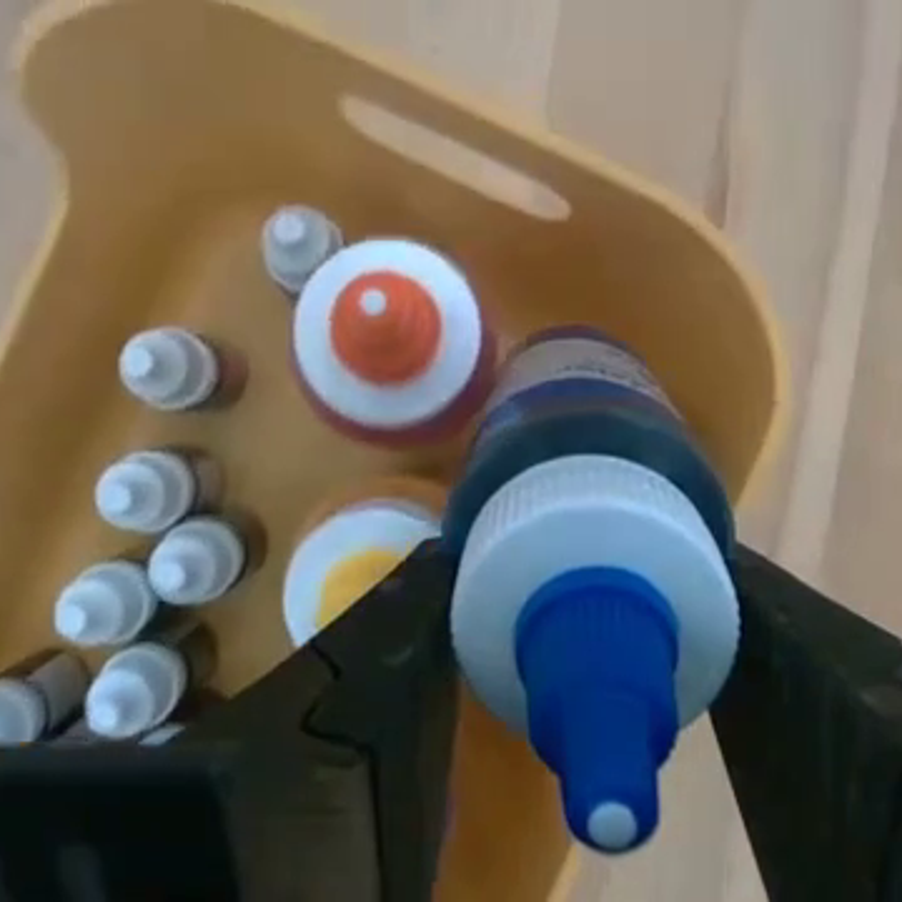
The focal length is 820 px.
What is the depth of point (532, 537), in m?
0.077
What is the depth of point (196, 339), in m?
0.178
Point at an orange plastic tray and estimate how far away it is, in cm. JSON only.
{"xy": [211, 114], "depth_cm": 15.7}
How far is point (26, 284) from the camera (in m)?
0.160
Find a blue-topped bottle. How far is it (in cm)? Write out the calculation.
Pixel: (590, 512)
Endpoints: (454, 599), (731, 579)
Size in pixels = sqrt((731 - 454)^2 + (599 - 579)^2) = 278 px
Physical size: about 2.7 cm
Distance = focal length * physical size / size in pixels = 820 * 2.7 / 278 = 8.0 cm
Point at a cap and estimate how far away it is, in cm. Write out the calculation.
Pixel: (103, 610)
Endpoints: (106, 562), (106, 642)
Size in pixels = 642 - 562 = 80 px
Physical size: about 1.7 cm
Distance = focal length * physical size / size in pixels = 820 * 1.7 / 80 = 17.4 cm
